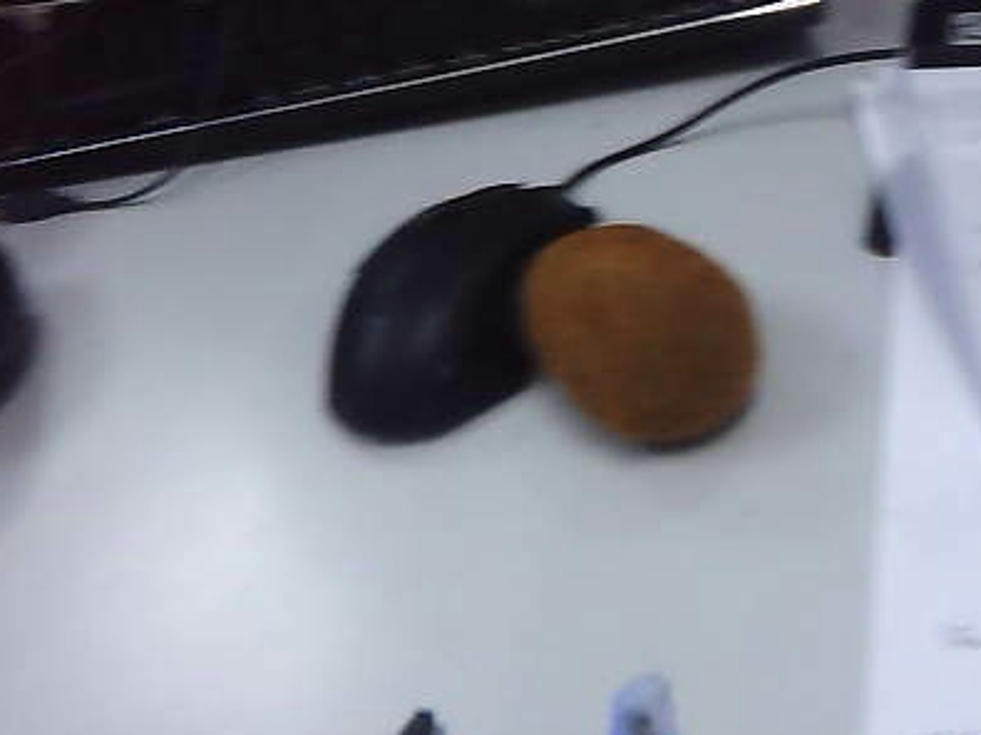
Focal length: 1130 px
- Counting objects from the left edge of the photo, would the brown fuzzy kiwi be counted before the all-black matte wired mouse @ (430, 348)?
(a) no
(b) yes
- a
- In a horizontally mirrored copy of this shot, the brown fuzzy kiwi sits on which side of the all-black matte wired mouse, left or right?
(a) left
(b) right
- a
